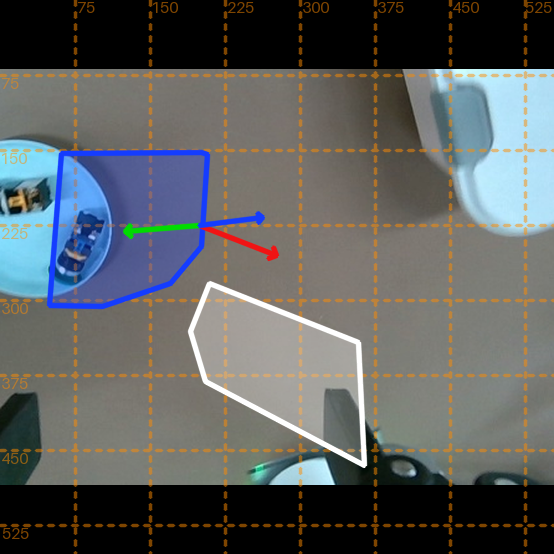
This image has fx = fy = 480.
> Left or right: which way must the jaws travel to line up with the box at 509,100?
right
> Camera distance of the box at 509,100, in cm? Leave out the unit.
36.2
